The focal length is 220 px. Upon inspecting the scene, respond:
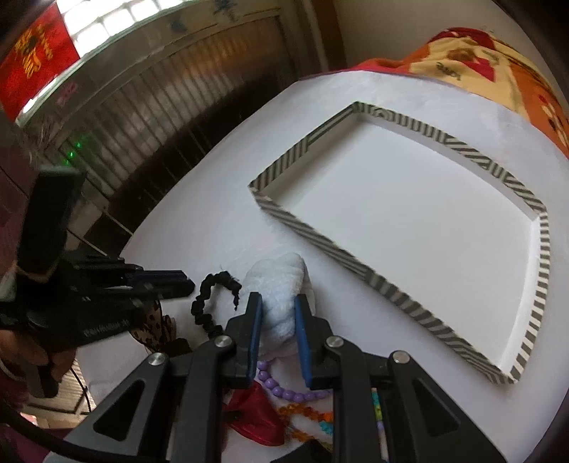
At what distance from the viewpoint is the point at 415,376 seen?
1.96 inches

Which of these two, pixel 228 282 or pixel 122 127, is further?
pixel 122 127

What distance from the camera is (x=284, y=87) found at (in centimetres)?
50.7

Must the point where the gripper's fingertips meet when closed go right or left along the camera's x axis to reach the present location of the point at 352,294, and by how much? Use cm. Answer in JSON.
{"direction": "right", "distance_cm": 6.6}

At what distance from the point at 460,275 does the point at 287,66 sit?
2.081 feet

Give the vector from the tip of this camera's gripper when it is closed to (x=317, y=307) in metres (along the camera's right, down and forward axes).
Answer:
(0.036, 0.018, 0.049)

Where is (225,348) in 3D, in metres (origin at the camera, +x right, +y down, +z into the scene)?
(-0.018, 0.038, 0.072)

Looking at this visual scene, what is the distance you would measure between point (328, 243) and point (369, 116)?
0.781 feet

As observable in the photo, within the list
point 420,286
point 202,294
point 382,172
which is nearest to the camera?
point 420,286

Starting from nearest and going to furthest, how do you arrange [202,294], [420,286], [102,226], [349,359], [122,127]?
[349,359]
[420,286]
[202,294]
[122,127]
[102,226]

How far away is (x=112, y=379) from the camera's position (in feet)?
0.621

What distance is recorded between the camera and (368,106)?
0.837 feet

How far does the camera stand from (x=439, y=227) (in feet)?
0.580

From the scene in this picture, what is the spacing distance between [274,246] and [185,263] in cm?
11.1

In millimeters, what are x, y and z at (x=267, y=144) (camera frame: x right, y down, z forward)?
(-12, -152, 311)

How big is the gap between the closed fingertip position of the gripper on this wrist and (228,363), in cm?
6.4

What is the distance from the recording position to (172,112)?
34.3cm

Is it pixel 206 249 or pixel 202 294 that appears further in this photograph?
pixel 206 249

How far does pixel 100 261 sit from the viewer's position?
0.149 meters

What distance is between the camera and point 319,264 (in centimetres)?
19.7

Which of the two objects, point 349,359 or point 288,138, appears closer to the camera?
point 349,359

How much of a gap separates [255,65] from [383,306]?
0.566 m

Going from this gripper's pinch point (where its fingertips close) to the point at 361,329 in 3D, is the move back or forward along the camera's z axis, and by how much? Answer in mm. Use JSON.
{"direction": "forward", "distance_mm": 30}

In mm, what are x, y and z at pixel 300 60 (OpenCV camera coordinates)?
(78, -547, 479)

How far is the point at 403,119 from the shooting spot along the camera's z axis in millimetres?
229

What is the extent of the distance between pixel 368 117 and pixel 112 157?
446 millimetres

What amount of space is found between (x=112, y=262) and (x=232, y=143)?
271 millimetres
